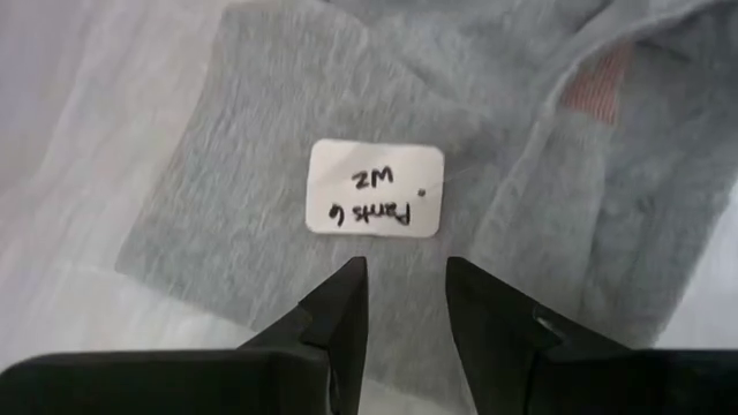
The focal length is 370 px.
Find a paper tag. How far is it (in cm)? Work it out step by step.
Location: (375, 182)
Endpoints: (307, 184), (440, 194)
Apparent span = √((440 - 307)² + (194 - 184)²) = 133 px
Physical span ≈ 5.7 cm
Depth = focal length · physical span / apparent span = 370 · 5.7 / 133 = 15.9 cm
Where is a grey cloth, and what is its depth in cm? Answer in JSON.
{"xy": [585, 200], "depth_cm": 16.5}
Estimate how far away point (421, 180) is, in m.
0.163
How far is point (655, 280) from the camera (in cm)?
16.2
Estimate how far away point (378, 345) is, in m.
0.146
